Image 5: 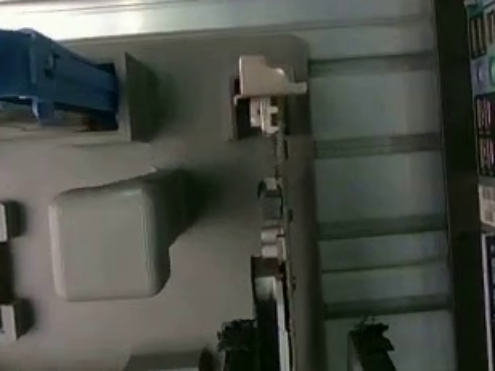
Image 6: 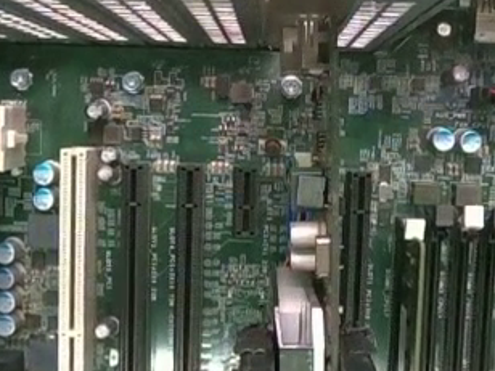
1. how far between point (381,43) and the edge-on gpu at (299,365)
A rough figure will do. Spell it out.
five inches
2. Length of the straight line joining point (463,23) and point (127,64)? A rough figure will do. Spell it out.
five inches
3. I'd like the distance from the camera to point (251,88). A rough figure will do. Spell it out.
nine inches
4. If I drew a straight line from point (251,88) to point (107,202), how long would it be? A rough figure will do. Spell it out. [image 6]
three inches
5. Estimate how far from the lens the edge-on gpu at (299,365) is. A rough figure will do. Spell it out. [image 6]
five inches
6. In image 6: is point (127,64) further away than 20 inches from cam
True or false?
false
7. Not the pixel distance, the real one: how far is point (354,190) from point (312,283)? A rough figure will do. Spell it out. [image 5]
two inches
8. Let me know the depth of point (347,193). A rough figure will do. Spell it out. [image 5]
twelve inches
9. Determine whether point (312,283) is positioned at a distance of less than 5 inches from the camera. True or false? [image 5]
false
